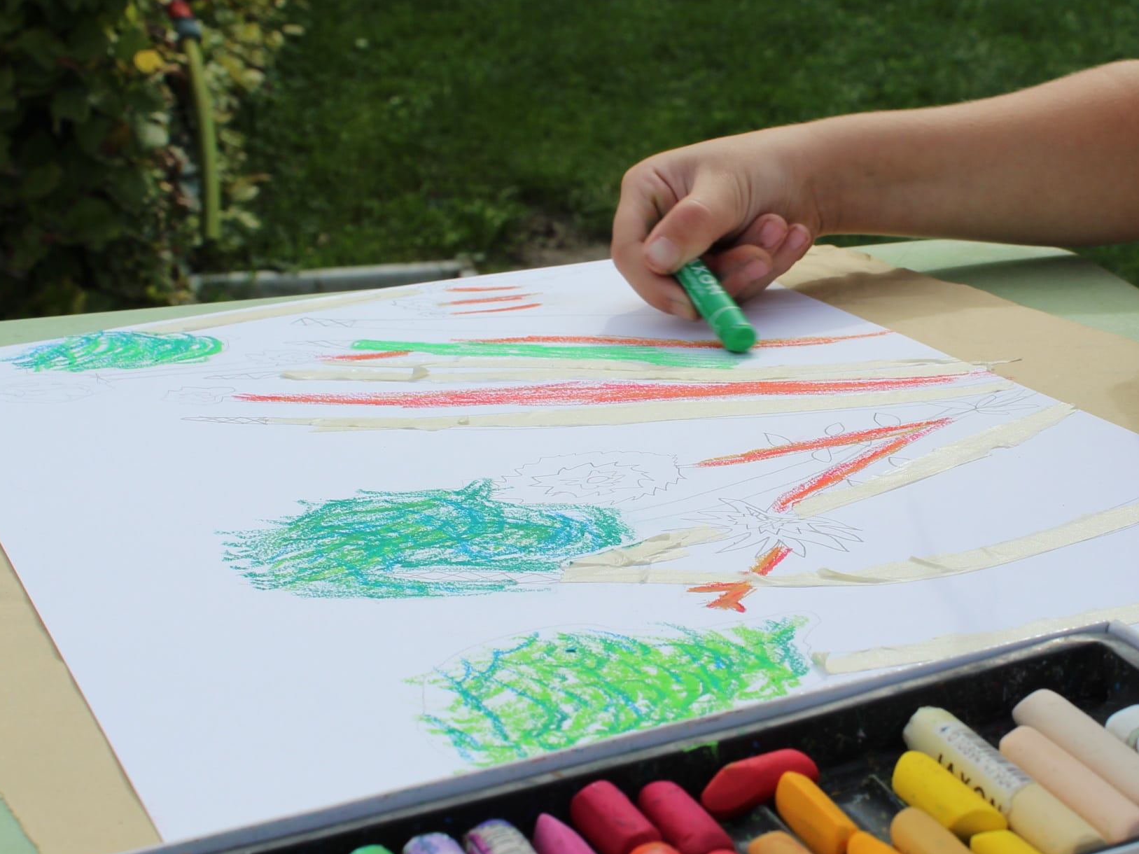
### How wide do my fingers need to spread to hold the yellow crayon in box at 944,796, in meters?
0.012 meters

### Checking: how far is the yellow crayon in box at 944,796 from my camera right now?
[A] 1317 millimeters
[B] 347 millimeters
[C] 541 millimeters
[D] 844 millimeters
C

